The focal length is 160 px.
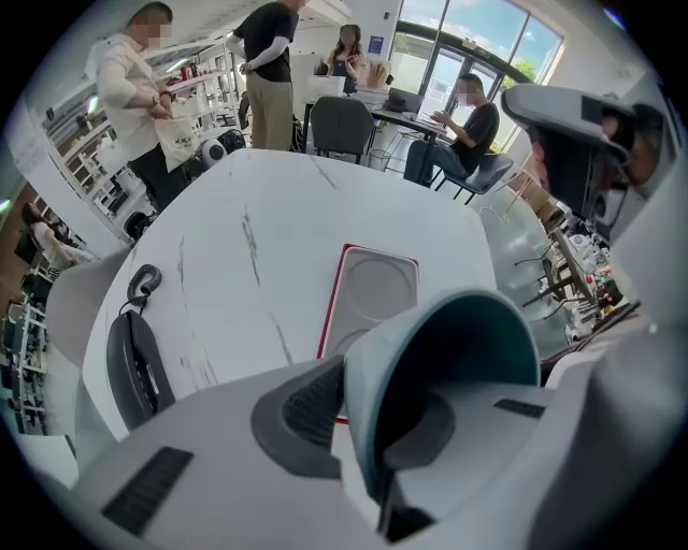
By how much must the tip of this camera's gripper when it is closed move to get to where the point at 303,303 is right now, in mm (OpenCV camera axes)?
(-56, -21, 79)

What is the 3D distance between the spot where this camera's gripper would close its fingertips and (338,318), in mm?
57

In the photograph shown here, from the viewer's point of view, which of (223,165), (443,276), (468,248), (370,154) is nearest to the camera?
(443,276)

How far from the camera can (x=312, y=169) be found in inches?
12.62

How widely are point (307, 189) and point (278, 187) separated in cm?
5.9

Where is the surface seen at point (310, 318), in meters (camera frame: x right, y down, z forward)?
(-0.039, 0.049, 0.182)

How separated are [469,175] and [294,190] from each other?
1.71 m

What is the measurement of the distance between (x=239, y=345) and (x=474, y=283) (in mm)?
354

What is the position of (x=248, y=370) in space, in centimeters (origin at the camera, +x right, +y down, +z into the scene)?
(-10.4, 10.2, 14.8)

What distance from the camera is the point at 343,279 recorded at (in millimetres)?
184

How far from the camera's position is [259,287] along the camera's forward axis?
19.1cm

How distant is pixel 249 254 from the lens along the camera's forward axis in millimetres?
210

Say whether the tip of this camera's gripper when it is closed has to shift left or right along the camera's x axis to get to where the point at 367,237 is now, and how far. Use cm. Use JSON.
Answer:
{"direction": "right", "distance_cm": 2.8}

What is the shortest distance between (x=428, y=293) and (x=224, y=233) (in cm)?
32.6

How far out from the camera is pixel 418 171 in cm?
130.7

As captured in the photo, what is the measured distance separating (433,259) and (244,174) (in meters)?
0.43

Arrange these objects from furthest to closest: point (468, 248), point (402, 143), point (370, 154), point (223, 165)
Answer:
1. point (402, 143)
2. point (370, 154)
3. point (223, 165)
4. point (468, 248)

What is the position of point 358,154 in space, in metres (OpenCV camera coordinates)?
(0.115, -0.977, 1.110)

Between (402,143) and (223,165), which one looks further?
(402,143)

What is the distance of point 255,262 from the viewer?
0.674ft

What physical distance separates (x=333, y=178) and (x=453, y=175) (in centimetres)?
150.3

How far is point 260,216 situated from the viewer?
9.60 inches

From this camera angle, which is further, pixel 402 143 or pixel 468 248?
pixel 402 143

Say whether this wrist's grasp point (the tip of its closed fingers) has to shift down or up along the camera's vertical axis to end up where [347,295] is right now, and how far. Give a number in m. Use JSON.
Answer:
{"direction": "up", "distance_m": 0.032}

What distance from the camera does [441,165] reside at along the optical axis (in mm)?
1161

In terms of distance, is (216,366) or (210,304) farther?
(210,304)

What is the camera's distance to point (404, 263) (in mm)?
201
